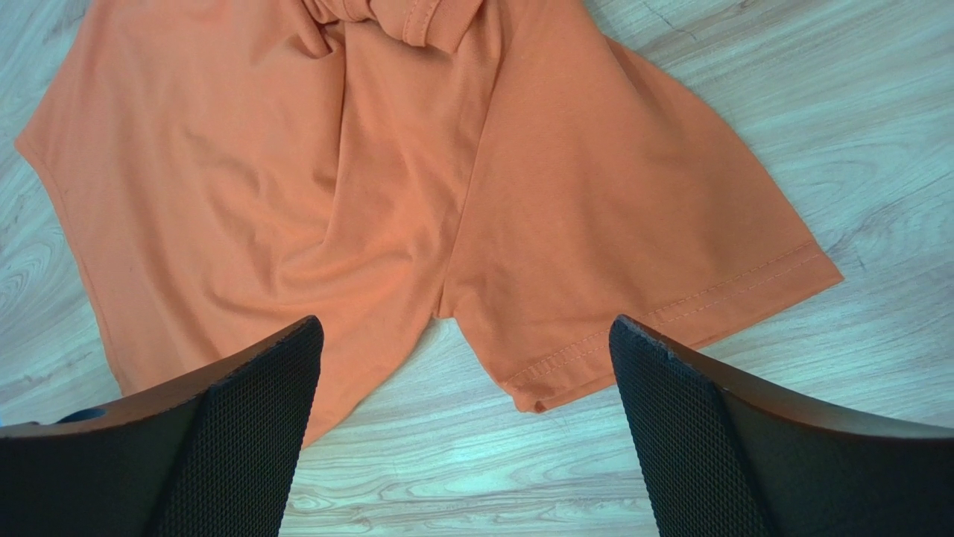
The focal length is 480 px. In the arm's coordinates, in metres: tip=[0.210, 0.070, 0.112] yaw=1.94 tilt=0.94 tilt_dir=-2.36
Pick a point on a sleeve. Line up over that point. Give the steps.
Sleeve: at (661, 258)
Spot straight below the gripper: (571, 291)
Error right in the picture ≈ 0.042 m
Error up in the picture ≈ 0.017 m
Picture right, in the arm's axes = (cos(yaw), sin(yaw)) = (cos(1.94), sin(1.94)) = (-0.361, 0.933)
Picture up, in the arm's axes = (-sin(yaw), cos(yaw)) = (-0.933, -0.361)
Move = error right · picture right + error up · picture up = 0.042 · (-0.361, 0.933) + 0.017 · (-0.933, -0.361) = (-0.031, 0.033) m
Goal = tip + move = (0.210, 0.070) + (-0.031, 0.033) = (0.179, 0.103) m
Distance to move = √((-0.031)² + 0.033²) = 0.045 m
Lined up before the move (within 0.02 m)? 0.045 ≥ 0.02, so no
